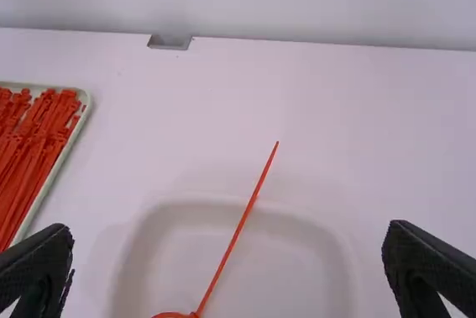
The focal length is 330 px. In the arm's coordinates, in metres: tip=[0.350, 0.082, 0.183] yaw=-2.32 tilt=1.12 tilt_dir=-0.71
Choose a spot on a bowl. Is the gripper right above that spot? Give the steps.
Bowl: pixel (310, 250)
Where the gripper would land: below the image
Offset right in the image ≈ 0.052 m
Offset up in the image ≈ 0.057 m
Image right, in the arm's axes = (cos(yaw), sin(yaw)) = (cos(-2.32), sin(-2.32)) = (-0.681, -0.732)
Image up, in the arm's axes = (-sin(yaw), cos(yaw)) = (0.732, -0.681)
Move = offset right × image right + offset up × image up = 0.052 × (-0.681, -0.732) + 0.057 × (0.732, -0.681) = (0.006, -0.077) m
New position = tip + move = (0.350, 0.082) + (0.006, -0.077) = (0.356, 0.005) m
Length of the move = √(0.006² + (-0.077)²) = 0.077 m
Lined up (within 0.02 m)? 0.077 ≥ 0.02, so no
